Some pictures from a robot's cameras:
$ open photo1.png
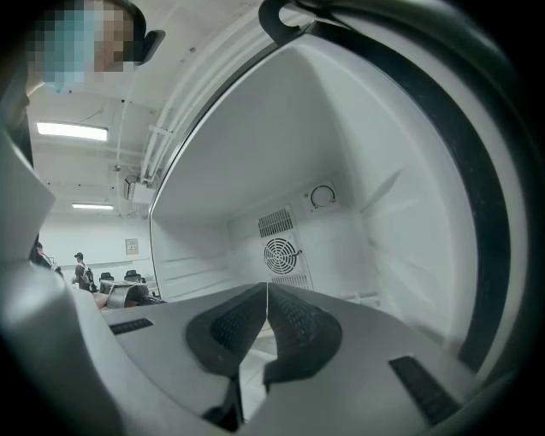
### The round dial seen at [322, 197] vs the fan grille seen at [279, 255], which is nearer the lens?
The round dial is the nearer one.

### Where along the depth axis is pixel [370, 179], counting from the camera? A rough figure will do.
Looks like 8 cm.

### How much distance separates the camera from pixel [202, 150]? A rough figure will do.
Roughly 12 cm.

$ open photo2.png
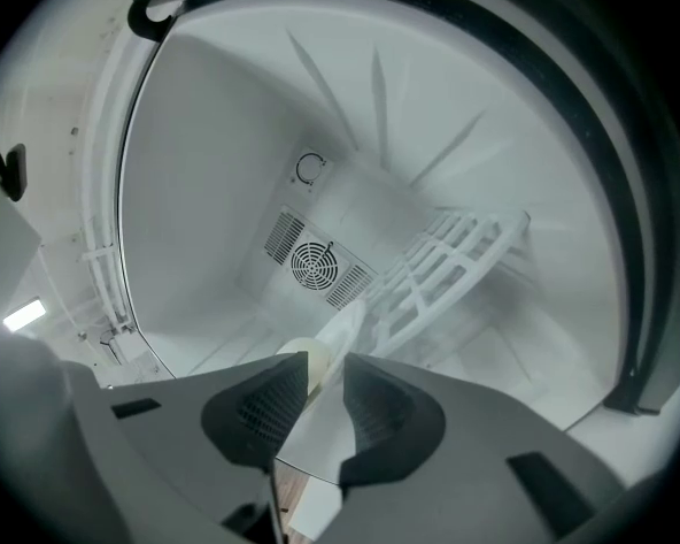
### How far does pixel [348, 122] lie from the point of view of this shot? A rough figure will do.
The camera is 11 cm from pixel [348, 122].

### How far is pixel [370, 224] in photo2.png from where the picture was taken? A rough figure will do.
24 cm, roughly.

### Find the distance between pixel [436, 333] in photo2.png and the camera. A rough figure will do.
The depth is 26 cm.

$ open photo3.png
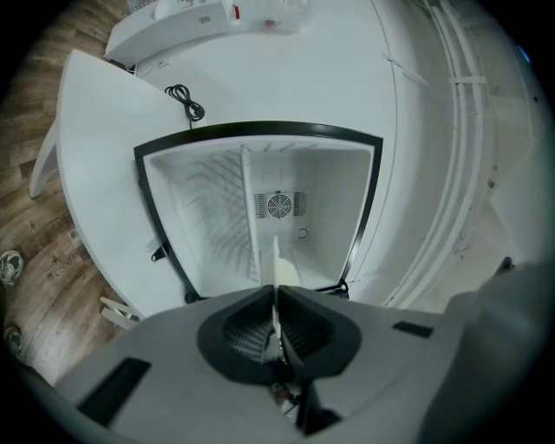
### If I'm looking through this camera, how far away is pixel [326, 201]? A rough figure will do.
About 38 cm from the camera.

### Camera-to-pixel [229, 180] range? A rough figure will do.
38 cm, roughly.

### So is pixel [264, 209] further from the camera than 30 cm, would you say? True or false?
true

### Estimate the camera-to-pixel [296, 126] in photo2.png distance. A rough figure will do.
It's roughly 18 cm from the lens.

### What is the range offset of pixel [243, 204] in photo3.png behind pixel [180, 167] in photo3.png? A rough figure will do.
17 cm behind.

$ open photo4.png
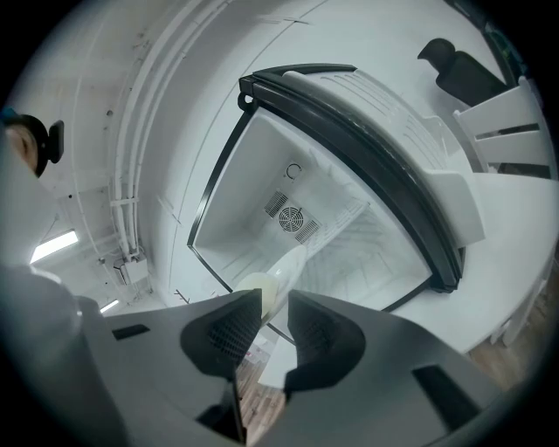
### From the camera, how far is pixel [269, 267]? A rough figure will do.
Around 46 cm.

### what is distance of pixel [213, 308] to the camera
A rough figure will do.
7 cm from the camera.

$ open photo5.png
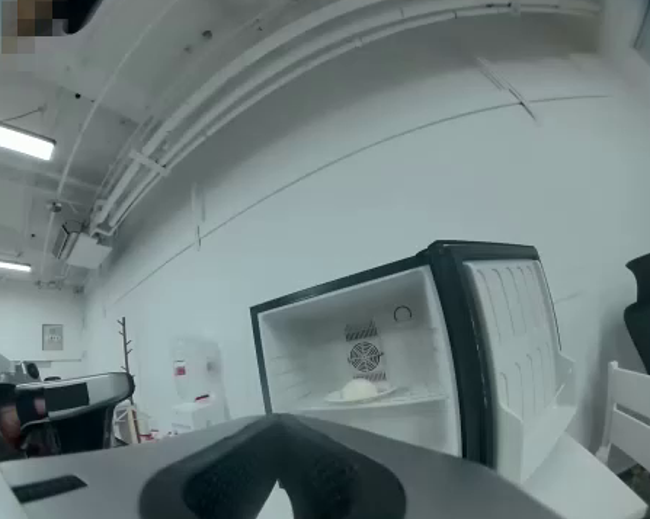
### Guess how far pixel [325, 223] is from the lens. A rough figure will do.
Approximately 128 cm.

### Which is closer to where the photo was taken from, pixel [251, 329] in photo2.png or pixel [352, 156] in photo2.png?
That would be pixel [352, 156] in photo2.png.

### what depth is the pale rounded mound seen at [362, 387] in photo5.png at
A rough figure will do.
Roughly 44 cm.

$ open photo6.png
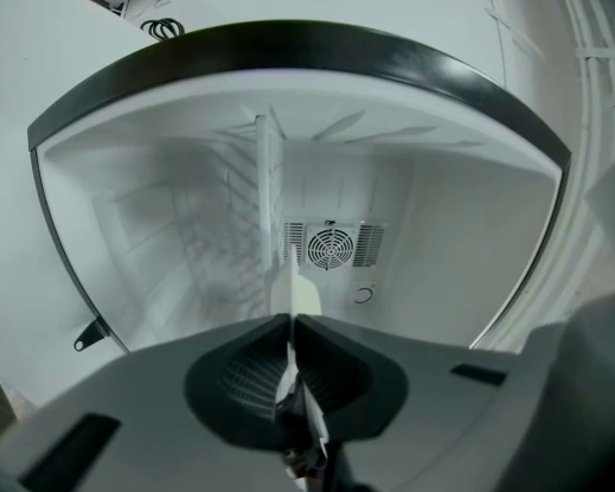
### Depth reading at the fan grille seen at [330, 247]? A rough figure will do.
I'd say 31 cm.

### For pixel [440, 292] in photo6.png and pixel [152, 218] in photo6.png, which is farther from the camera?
I think pixel [440, 292] in photo6.png.

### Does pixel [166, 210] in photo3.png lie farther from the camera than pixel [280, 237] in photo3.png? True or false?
false

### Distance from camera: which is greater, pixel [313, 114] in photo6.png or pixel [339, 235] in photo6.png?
Probably pixel [339, 235] in photo6.png.

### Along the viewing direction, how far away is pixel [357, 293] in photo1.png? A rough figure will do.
18 cm or so.

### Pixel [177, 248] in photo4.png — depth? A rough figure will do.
It's 162 cm away.

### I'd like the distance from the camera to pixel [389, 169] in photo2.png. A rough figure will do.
Looks like 17 cm.

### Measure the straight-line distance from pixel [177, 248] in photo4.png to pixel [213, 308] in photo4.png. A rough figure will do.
About 210 cm, straight-line.

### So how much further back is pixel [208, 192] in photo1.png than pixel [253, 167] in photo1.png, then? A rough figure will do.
3 cm more distance.

